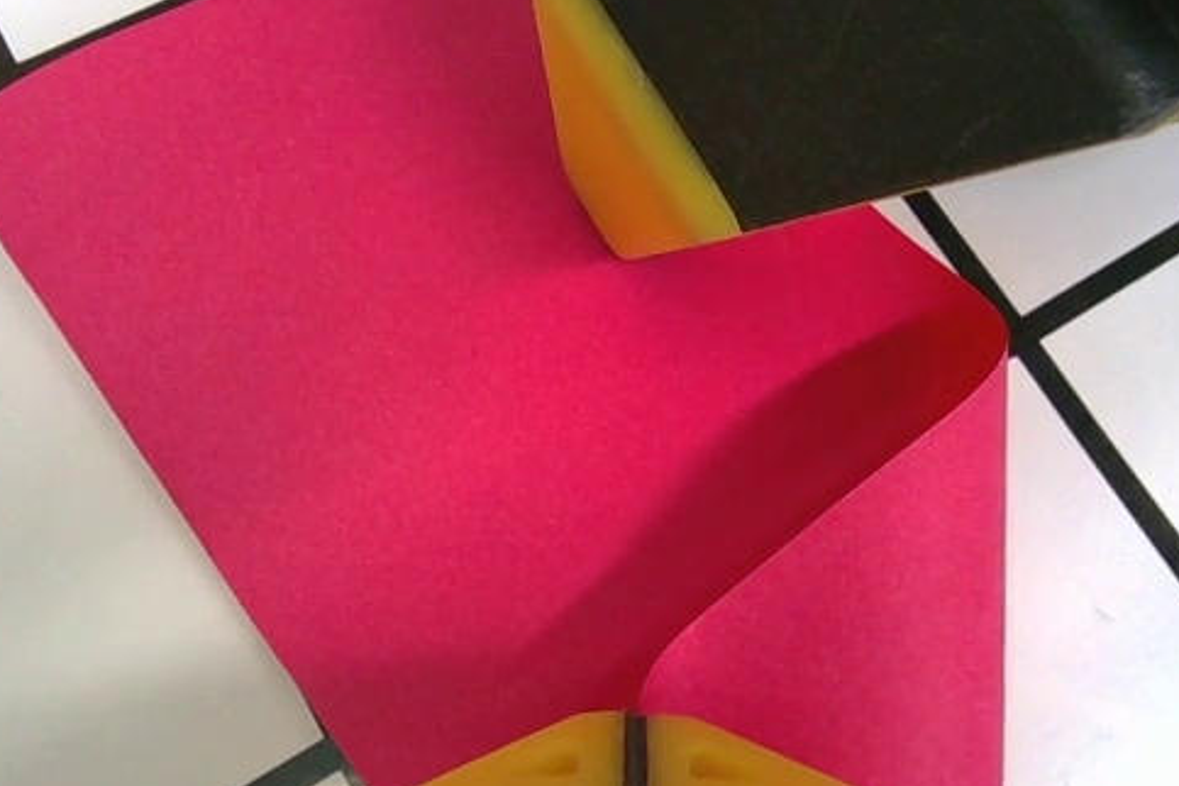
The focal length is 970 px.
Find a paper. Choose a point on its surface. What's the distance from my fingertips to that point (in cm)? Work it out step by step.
Where the fingertips would meet: pixel (637, 767), depth ≈ 9.4 cm
Paper: pixel (511, 477), depth ≈ 11.8 cm
Ahead = object depth - fingertip depth = 11.8 - 9.4 = 2.4 cm
Right of the fingertips ≈ -1.5 cm
Down from the fingertips ≈ -2.7 cm
Total distance = √(ahead² + right² + down²) = √(2.4² + (-1.5)² + (-2.7)²) = 3.9 cm
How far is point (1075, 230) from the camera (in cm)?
13.5
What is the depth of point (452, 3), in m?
0.14
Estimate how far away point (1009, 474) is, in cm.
12.5
